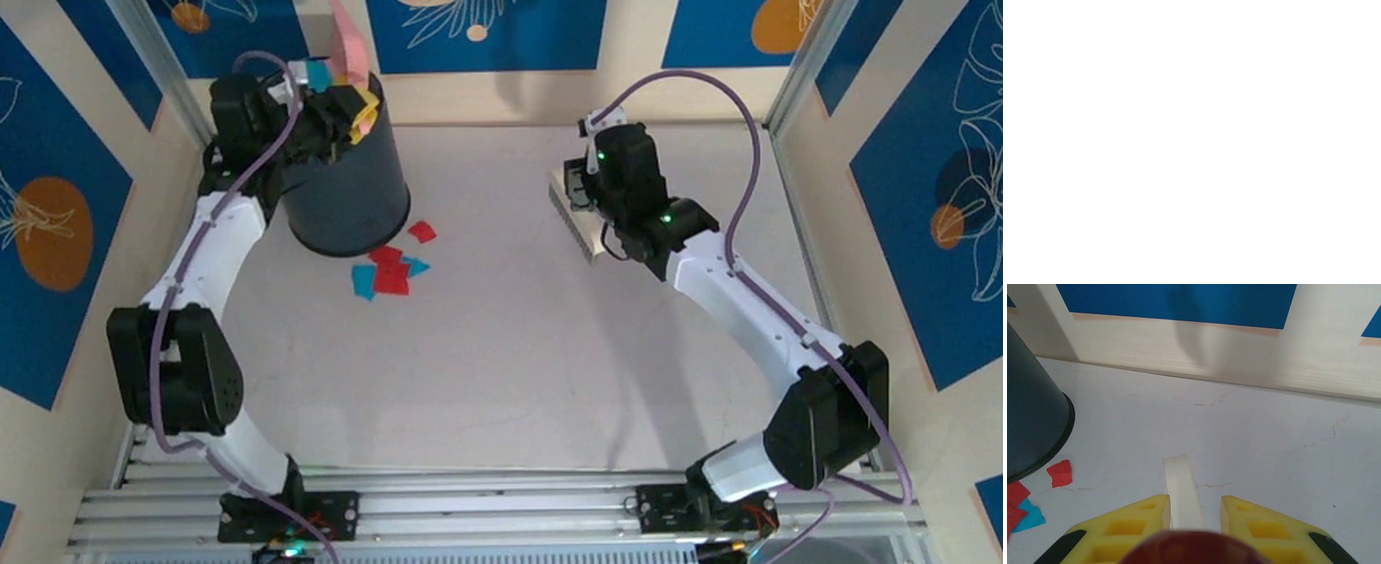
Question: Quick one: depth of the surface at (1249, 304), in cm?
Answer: roughly 37.8 cm

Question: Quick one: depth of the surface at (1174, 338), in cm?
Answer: roughly 46.2 cm

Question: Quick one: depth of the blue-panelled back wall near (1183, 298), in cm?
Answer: roughly 39.2 cm

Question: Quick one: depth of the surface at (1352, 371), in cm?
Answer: roughly 43.9 cm

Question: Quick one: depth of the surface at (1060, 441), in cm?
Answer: roughly 42.1 cm

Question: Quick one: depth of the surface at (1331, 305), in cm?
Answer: roughly 35.5 cm

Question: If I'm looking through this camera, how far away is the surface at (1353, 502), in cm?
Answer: roughly 34.8 cm

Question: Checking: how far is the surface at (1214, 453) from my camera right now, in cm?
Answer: roughly 40.5 cm

